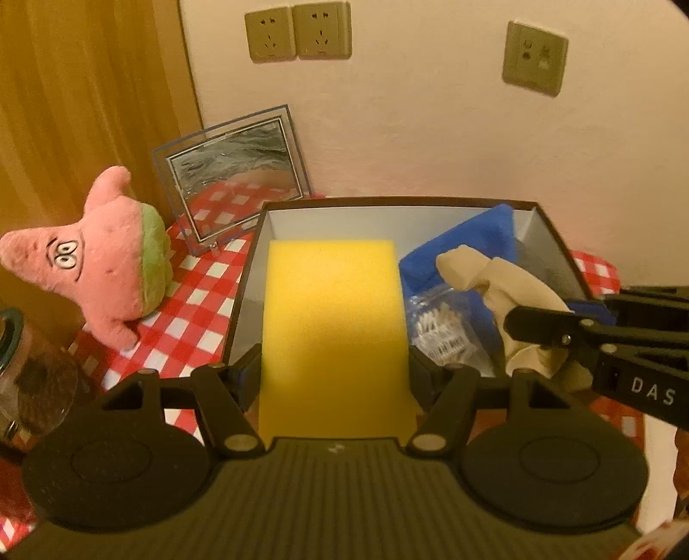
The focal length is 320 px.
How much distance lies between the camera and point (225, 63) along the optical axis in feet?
1.430

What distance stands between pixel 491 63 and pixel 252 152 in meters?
0.363

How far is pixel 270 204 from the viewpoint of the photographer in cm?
35.6

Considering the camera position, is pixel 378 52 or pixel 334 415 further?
pixel 378 52

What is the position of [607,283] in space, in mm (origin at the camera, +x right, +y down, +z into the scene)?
(442, 17, 381)

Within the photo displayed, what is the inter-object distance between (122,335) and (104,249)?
0.115 metres

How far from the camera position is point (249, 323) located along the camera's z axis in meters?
0.288

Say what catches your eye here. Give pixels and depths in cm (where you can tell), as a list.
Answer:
- red-checked tablecloth (190, 319): 38.8 cm
- open brown box (246, 292): 28.5 cm
- glass jar (29, 378)
- yellow sponge (332, 331): 13.7 cm
- pink starfish plush (99, 276): 29.6 cm

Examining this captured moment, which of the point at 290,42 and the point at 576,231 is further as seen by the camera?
the point at 576,231

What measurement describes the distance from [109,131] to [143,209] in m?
0.150

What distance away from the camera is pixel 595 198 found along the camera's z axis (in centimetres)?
36.6

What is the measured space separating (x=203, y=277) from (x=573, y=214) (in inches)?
22.89

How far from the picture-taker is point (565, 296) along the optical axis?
26.3cm

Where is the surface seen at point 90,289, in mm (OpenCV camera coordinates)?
(-286, 19, 295)

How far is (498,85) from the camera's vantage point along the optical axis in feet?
1.082

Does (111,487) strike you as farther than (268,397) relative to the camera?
No

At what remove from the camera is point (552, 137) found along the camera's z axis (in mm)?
344

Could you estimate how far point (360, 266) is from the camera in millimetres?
153
